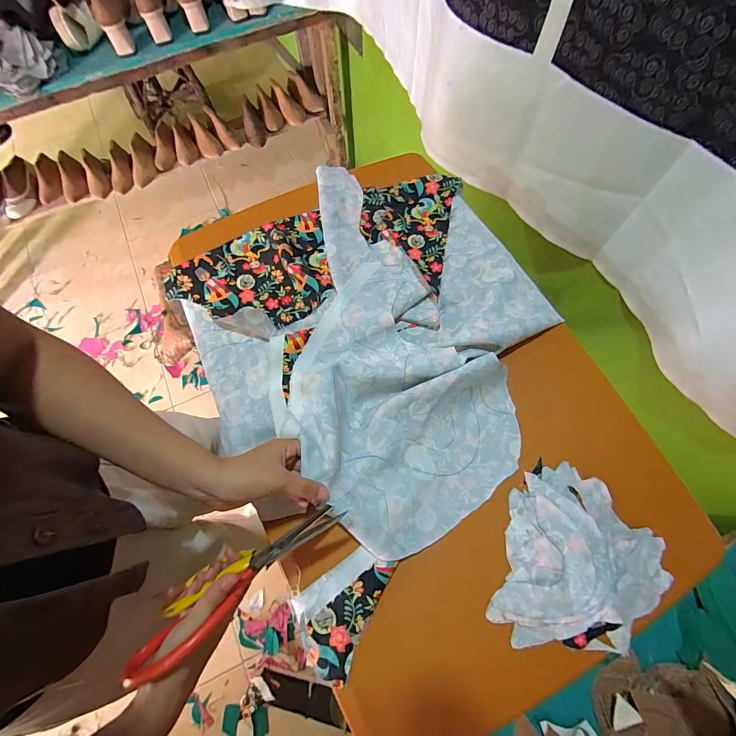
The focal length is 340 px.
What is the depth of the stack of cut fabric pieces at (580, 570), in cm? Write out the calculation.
Edge pixels: (566, 462), (568, 647)
Physical span ≈ 20.8 cm
Span in the image = √((568 - 566)² + (647 - 462)²) = 185 px
Distance from the camera = focal length × physical span / span in the image = 340 × 20.8 / 185 = 38.2 cm
